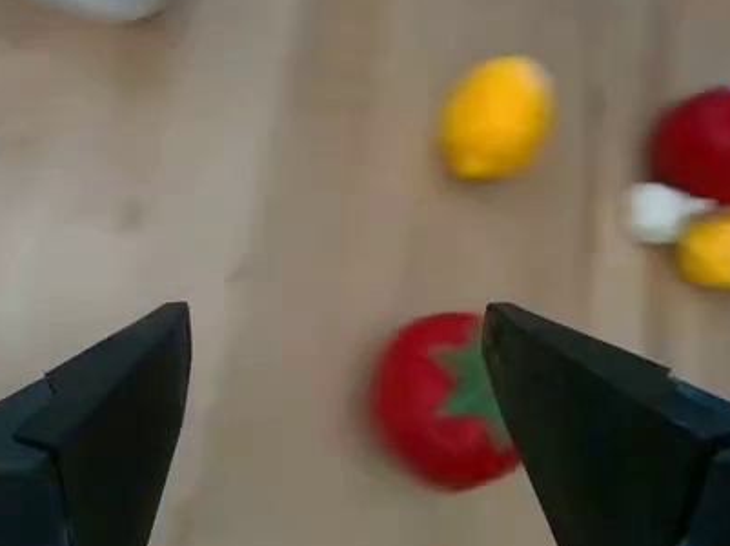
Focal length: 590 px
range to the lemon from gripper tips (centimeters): 20.3
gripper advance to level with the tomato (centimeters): 8.6
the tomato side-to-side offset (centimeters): right 4.5
